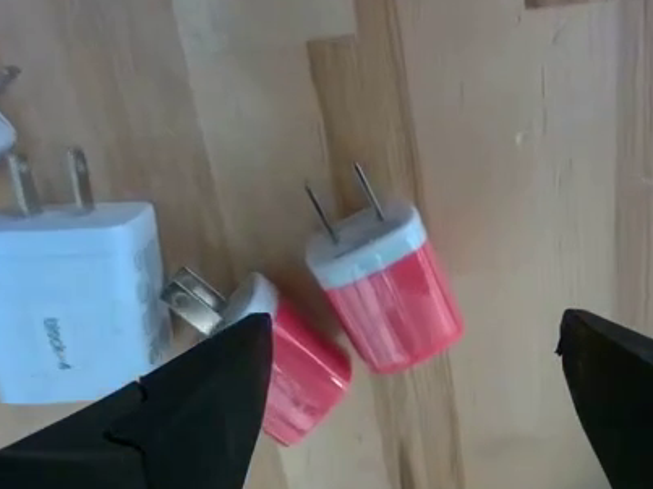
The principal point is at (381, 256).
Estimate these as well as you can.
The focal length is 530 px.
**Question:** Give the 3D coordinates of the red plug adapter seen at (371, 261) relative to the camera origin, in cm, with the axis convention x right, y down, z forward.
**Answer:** (-0.2, 0.2, 12.2)

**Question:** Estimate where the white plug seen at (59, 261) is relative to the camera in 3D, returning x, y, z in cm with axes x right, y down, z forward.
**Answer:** (-7.4, 0.2, 12.0)

